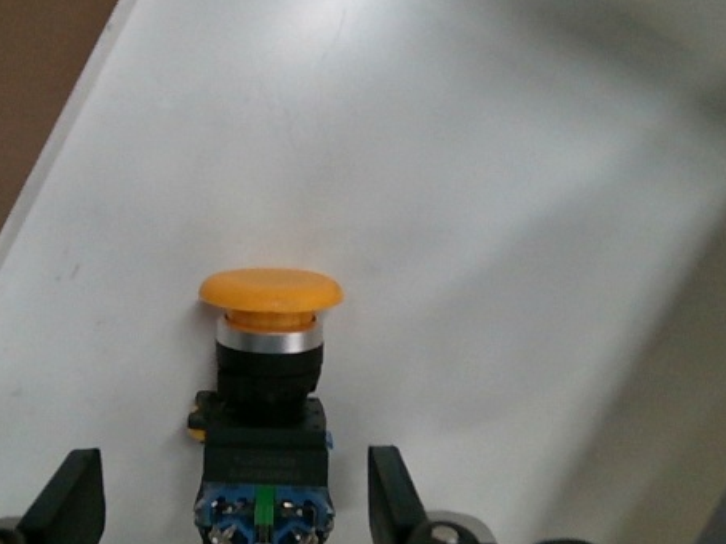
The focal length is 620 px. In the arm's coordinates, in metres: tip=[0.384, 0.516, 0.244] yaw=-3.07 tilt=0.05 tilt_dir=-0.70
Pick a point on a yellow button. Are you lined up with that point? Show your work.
Yellow button: pixel (259, 298)
Going straight down, the gripper lands at: (234, 469)
Offset right in the picture ≈ 0.007 m
Offset up in the picture ≈ 0.046 m
Picture right, in the arm's axes = (cos(yaw), sin(yaw)) = (cos(-3.07), sin(-3.07)) = (-0.997, -0.072)
Picture up, in the arm's axes = (-sin(yaw), cos(yaw)) = (0.072, -0.997)
Move = offset right × picture right + offset up × picture up = 0.007 × (-0.997, -0.072) + 0.046 × (0.072, -0.997) = (-0.004, -0.046) m
Goal = tip + move = (0.384, 0.516) + (-0.004, -0.046) = (0.380, 0.470) m
Distance to move = √((-0.004)² + (-0.046)²) = 0.046 m
Lined up (within 0.02 m)? 0.046 ≥ 0.02, so no
